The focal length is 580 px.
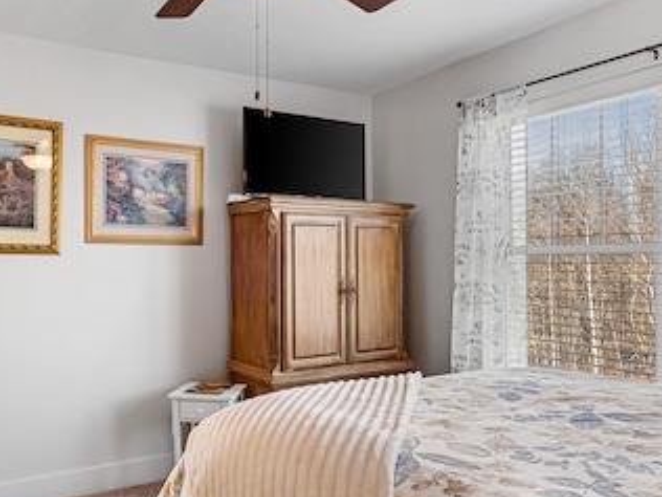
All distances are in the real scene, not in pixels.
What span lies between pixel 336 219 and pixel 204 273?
89 centimetres

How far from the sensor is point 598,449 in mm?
1324

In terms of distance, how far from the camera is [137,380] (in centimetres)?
330

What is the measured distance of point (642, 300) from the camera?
114 inches

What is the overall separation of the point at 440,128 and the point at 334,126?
675mm

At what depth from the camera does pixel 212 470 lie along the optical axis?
4.33ft

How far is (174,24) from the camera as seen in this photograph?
2.92 m

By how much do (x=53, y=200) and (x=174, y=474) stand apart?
2060 mm

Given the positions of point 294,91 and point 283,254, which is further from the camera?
point 294,91

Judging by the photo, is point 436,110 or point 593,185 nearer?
point 593,185

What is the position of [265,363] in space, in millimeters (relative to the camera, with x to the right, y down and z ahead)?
(-391, 659, 3287)

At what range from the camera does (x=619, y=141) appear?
3011mm

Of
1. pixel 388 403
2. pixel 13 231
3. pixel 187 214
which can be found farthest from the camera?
pixel 187 214

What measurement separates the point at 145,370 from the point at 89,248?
2.59ft

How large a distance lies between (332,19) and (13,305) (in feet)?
7.28

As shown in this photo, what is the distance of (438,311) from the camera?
3821 mm

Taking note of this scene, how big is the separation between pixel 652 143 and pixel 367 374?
1.90 metres

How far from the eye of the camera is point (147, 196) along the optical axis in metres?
3.37

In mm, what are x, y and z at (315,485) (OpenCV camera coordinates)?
(-36, 458, 1121)

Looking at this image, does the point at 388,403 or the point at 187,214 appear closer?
the point at 388,403

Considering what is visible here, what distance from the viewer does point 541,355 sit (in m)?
3.25

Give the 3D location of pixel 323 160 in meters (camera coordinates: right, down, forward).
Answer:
(-0.07, -0.56, 3.81)

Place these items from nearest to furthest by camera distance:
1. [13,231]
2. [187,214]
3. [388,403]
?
[388,403] < [13,231] < [187,214]
